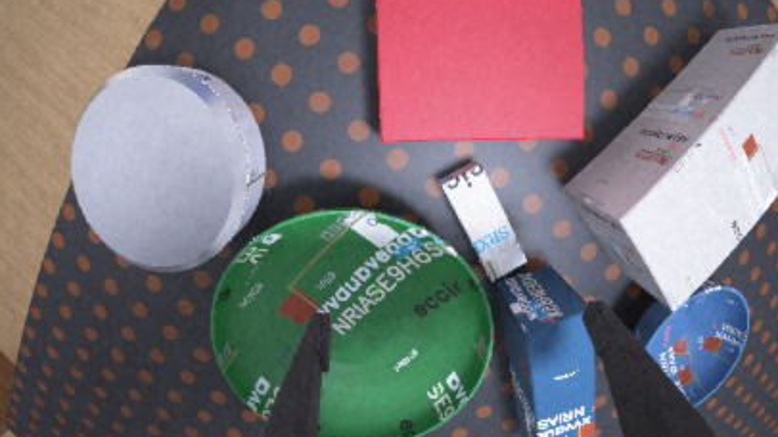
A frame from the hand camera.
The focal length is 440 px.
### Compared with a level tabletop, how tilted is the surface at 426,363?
30 deg

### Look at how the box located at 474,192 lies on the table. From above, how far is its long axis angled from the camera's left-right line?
61 deg

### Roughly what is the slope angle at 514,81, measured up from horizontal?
0 deg

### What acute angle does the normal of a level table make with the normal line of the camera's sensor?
16 deg

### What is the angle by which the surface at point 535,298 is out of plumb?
0 deg

